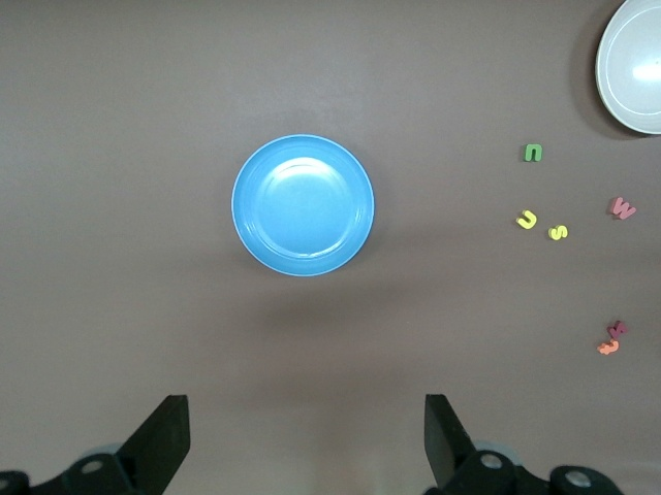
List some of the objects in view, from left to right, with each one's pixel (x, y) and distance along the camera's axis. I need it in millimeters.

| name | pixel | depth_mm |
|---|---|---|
| blue plate | [303, 205] | 574 |
| pink letter | [620, 208] | 594 |
| white plate | [628, 62] | 548 |

